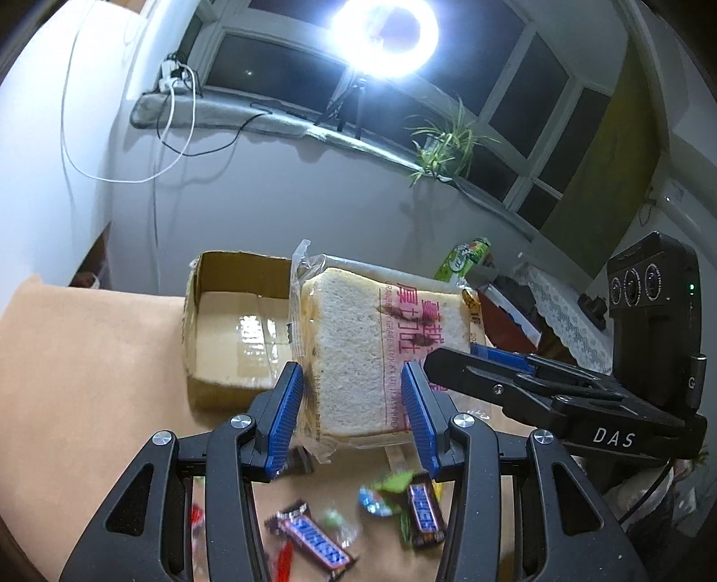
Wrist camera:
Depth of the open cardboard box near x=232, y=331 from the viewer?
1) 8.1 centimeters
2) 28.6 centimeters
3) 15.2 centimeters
2
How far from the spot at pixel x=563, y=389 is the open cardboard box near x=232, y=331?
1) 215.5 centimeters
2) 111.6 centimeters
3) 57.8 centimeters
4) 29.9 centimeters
4
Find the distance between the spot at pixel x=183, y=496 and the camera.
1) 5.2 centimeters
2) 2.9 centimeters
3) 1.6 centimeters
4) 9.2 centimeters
1
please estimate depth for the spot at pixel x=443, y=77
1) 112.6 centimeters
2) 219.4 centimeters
1
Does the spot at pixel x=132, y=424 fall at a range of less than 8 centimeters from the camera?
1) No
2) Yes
1
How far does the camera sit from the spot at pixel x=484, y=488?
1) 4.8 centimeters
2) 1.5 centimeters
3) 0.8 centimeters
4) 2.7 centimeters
1
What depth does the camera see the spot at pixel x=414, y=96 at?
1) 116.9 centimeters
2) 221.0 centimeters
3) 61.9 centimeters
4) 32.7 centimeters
1
